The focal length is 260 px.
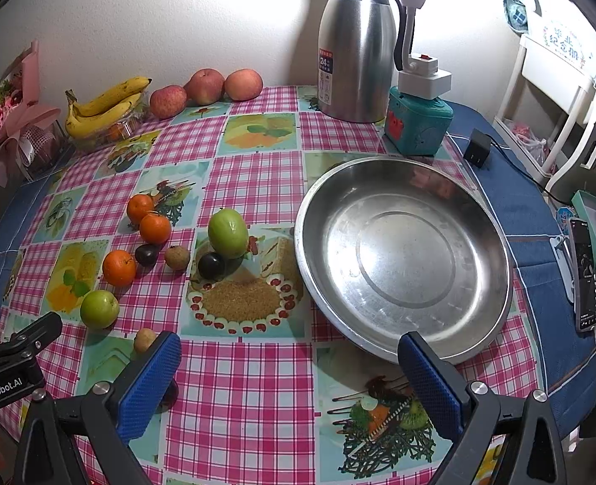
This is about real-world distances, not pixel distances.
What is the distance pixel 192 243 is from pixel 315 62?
1.436 feet

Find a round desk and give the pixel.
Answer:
(260, 373)

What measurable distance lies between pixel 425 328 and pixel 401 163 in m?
0.19

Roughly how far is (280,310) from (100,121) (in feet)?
1.61

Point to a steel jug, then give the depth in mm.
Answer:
[355, 47], 282 mm

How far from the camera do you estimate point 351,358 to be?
191 millimetres

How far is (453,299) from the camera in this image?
0.21m

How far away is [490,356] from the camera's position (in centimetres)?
17.6

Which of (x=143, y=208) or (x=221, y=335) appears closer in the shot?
(x=221, y=335)

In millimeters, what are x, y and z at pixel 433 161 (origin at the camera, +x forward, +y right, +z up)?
(333, 204, 124)

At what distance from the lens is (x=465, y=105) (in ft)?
1.56

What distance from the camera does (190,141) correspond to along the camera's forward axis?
360 millimetres

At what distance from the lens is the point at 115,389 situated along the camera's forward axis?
0.06 m

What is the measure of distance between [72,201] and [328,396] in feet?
1.57

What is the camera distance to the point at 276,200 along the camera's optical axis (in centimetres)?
28.6

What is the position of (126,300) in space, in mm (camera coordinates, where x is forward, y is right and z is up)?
(220, -180, -58)

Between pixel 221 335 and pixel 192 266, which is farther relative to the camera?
pixel 192 266

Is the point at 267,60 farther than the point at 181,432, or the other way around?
the point at 267,60

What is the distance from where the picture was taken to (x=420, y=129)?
291mm

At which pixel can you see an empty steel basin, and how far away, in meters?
(404, 257), 0.244 meters
